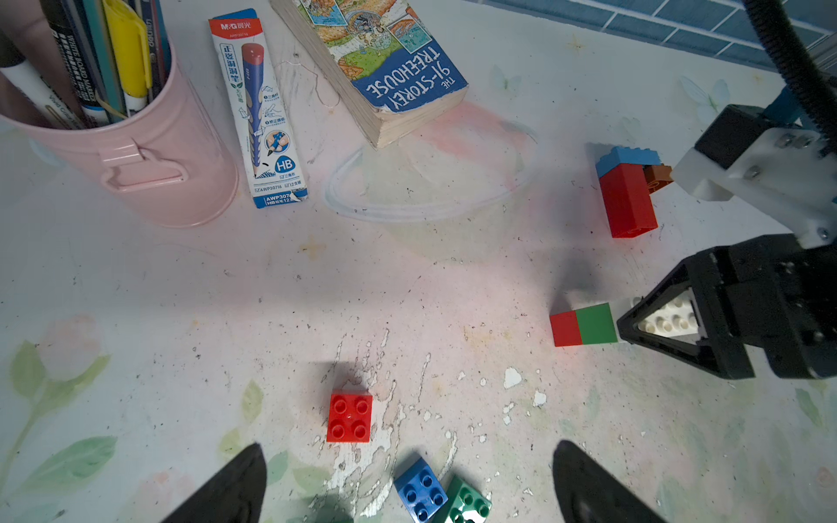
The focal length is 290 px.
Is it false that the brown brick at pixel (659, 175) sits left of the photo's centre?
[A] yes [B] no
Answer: [A] yes
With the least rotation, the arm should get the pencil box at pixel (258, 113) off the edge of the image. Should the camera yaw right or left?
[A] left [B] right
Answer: [B] right
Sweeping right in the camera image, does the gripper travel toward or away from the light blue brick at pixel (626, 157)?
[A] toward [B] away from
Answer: [A] toward
